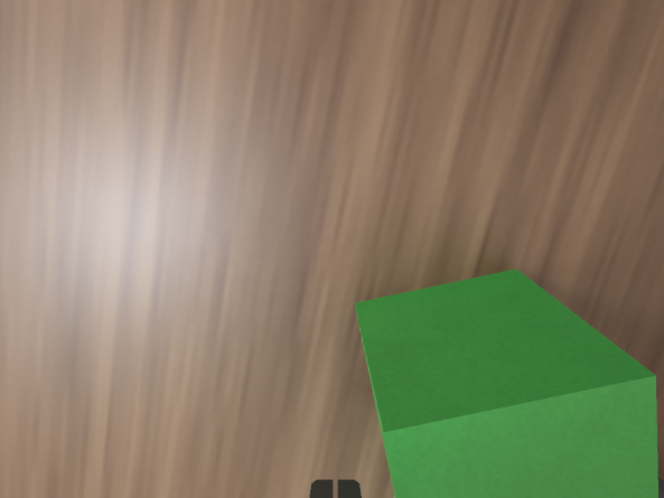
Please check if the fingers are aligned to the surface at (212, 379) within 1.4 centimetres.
nope
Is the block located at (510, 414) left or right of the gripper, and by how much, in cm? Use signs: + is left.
-2.2
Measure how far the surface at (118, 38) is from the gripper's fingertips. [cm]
8.8
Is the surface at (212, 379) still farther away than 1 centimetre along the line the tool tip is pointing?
yep
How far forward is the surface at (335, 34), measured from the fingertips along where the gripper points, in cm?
2.5
